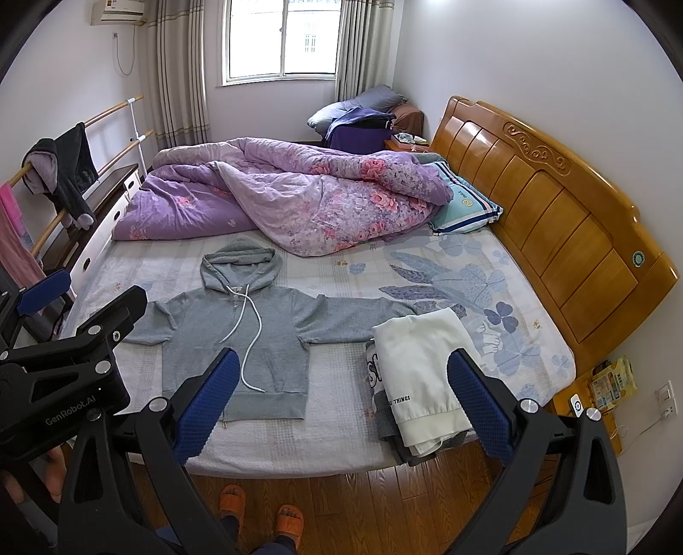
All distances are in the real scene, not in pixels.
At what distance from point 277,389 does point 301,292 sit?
1.101 ft

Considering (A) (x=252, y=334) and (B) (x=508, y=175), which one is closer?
(A) (x=252, y=334)

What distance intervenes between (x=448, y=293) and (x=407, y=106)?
2126 millimetres

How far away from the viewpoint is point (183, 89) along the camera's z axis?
2.024 metres

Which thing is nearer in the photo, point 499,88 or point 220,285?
point 220,285

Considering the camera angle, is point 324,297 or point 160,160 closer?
point 324,297

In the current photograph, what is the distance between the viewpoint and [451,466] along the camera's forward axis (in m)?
0.882

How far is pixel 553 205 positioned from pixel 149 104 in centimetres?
387.4

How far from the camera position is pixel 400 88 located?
2337 millimetres

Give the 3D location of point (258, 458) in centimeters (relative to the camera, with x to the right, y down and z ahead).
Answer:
(-19.9, 43.5, 50.6)

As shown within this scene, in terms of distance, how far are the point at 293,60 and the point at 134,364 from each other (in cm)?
330.7

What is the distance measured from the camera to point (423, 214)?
1.079 metres

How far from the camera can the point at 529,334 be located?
2.562 feet

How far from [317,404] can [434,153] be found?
5.322ft

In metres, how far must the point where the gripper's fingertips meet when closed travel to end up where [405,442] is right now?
0.512

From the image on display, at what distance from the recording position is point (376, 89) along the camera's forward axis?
2322mm

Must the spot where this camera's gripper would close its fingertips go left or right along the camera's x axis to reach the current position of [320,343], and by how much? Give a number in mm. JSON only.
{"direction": "left", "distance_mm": 61}

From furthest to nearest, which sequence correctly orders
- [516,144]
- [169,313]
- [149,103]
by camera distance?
1. [149,103]
2. [516,144]
3. [169,313]

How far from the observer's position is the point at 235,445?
51.6 centimetres

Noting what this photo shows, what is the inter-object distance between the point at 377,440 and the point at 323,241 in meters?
0.691

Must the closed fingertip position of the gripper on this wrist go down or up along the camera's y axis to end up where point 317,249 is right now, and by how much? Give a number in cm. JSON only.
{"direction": "up", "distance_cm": 14.5}

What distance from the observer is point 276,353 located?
2.299ft

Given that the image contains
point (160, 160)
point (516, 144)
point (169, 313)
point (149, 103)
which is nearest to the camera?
point (169, 313)

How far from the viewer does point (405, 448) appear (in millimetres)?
511

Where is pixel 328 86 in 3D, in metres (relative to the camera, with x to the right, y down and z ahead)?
(-0.149, -2.287, 2.542)

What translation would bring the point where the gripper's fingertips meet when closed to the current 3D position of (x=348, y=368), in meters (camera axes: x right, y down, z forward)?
(0.018, 0.209, 0.561)

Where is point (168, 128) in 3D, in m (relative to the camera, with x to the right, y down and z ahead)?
(-2.089, -1.818, 2.293)
